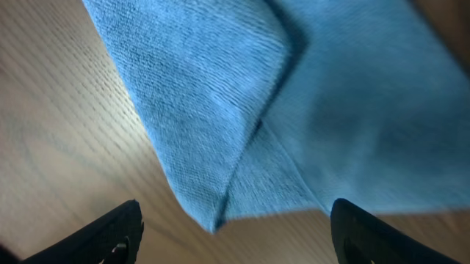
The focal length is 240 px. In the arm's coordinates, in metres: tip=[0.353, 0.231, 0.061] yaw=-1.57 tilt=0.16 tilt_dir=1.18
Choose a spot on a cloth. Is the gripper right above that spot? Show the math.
Cloth: pixel (301, 94)
Where the gripper would land: (247, 149)
Gap right in the picture ≈ 0.030 m
Gap up in the picture ≈ 0.037 m
Picture right, in the arm's axes = (cos(yaw), sin(yaw)) = (cos(-1.57), sin(-1.57)) = (0.001, -1.000)
Picture up, in the arm's axes = (-sin(yaw), cos(yaw)) = (1.000, 0.001)
Move = gap right × picture right + gap up × picture up = 0.030 × (0.001, -1.000) + 0.037 × (1.000, 0.001) = (0.037, -0.030) m
New position = tip + move = (0.353, 0.231) + (0.037, -0.030) = (0.390, 0.201) m
Length of the move = √(0.037² + (-0.030)²) = 0.048 m
Lined up (within 0.02 m)? 0.048 ≥ 0.02, so no
